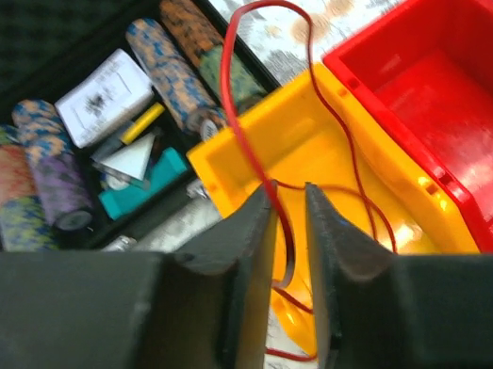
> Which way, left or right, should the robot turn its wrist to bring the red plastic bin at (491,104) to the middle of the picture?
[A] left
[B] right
B
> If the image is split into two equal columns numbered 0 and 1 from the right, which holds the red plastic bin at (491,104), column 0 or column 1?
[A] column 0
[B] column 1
A
